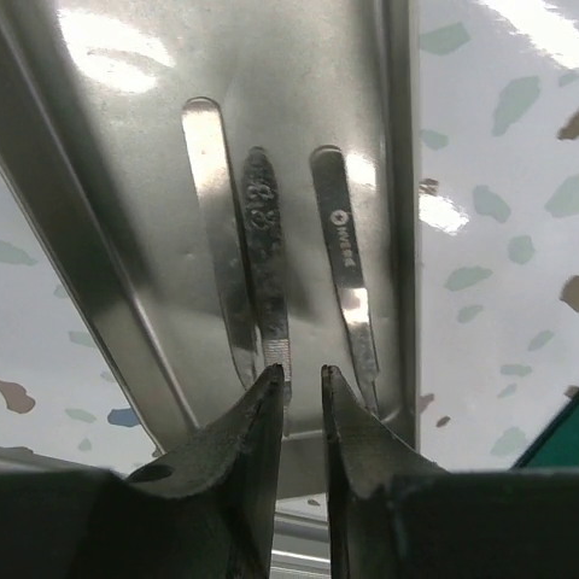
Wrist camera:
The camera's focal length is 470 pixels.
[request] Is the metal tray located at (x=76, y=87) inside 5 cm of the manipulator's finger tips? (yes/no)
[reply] No
